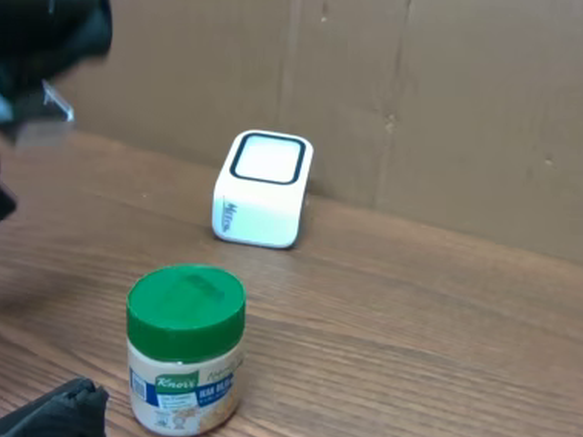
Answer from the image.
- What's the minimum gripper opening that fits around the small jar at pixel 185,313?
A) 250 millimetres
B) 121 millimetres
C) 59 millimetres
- C)
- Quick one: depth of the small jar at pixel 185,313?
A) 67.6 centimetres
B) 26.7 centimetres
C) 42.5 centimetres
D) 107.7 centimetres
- B)
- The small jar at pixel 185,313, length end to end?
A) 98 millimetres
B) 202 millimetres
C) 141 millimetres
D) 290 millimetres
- A)
